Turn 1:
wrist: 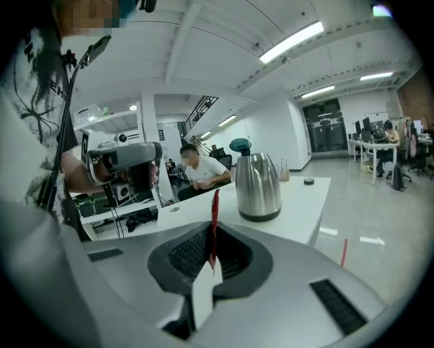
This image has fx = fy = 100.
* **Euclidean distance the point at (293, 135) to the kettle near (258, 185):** 3.64 meters
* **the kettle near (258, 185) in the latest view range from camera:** 0.28 meters
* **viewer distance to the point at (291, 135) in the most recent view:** 2.79 meters
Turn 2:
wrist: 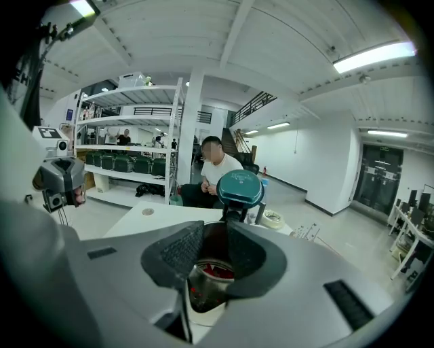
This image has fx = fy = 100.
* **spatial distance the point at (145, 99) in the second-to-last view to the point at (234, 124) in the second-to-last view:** 4.04 meters
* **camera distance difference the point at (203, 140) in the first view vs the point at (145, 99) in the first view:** 4.99 meters
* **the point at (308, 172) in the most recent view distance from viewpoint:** 2.67 meters
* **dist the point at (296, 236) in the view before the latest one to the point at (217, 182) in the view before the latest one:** 1.09 meters
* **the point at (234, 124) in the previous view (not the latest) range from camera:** 4.68 meters
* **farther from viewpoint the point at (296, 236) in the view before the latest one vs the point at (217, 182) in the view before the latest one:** The point at (217, 182) in the view before the latest one
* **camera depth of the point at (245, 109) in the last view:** 5.07 meters
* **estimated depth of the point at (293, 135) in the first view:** 2.74 meters
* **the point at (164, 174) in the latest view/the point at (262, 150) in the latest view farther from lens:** The point at (262, 150) in the latest view
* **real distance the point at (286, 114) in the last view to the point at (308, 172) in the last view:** 2.17 meters
